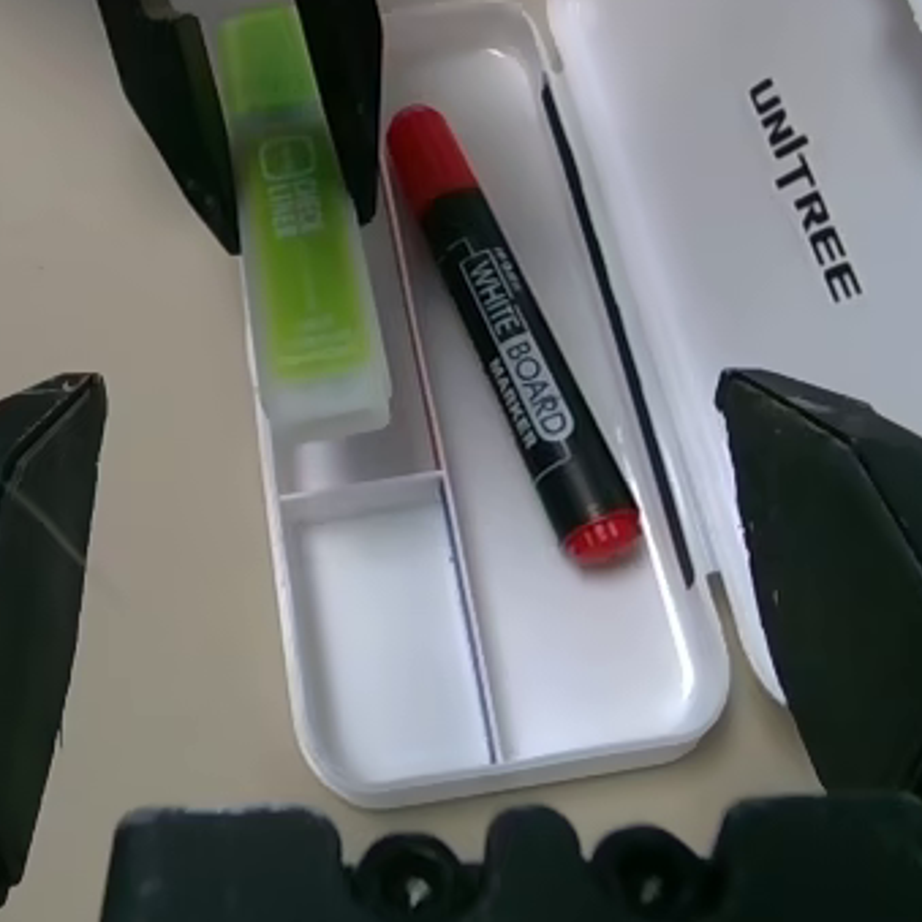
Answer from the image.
Operator: Cropping away the half of the image without the lid, which half would be kept, left or right?
Robot: Right
Operator: Does the lid lie within pixel columns width / 2 to width?
Robot: Yes
